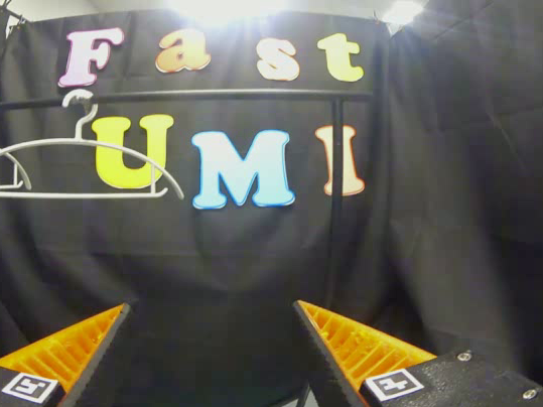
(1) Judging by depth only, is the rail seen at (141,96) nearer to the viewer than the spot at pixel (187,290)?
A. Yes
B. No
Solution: A
